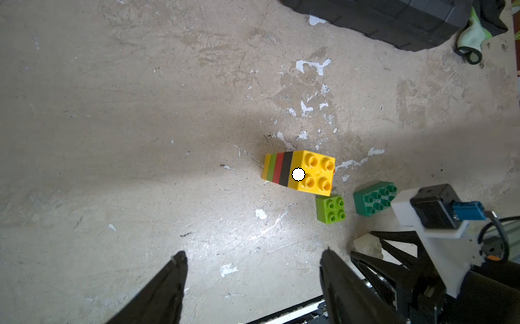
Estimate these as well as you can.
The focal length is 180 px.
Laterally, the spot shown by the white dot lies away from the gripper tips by 33 mm to the right.
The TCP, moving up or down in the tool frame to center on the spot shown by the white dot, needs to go 10 mm up.
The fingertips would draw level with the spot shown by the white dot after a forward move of 66 mm.
